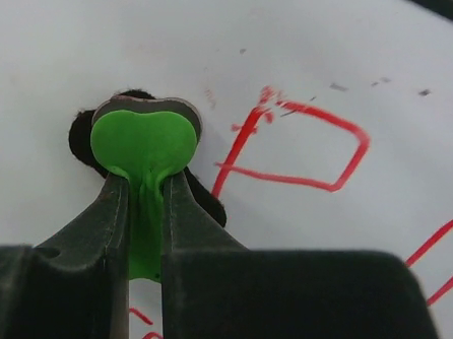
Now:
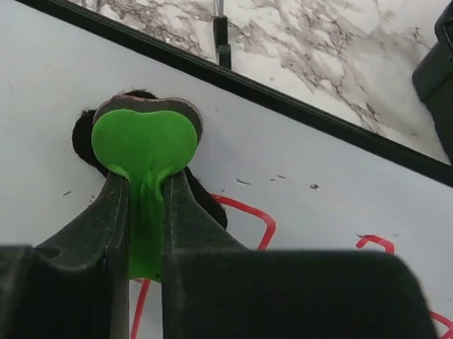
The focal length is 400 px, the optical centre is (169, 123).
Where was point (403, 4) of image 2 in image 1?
out of view
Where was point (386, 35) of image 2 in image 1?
out of view
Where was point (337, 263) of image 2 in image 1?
on the gripper
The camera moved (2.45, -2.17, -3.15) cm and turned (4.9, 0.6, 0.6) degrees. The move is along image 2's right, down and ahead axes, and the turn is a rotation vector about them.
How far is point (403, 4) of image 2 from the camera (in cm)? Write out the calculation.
In image 1: out of view, so can't triangulate
Estimated depth ≈ 47.2 cm
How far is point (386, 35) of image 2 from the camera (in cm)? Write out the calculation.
In image 1: out of view, so can't triangulate
Estimated depth ≈ 45.8 cm
